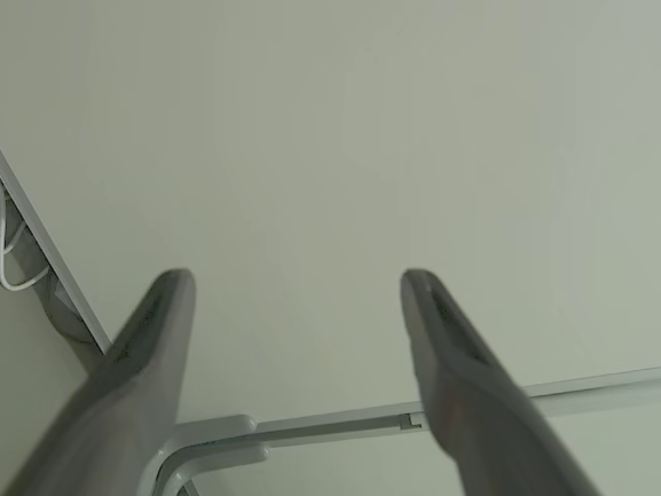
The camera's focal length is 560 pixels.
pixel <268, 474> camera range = 1.00 m
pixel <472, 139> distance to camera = 0.65 m
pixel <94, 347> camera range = 0.93 m
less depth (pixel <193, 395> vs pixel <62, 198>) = pixel <62, 198>
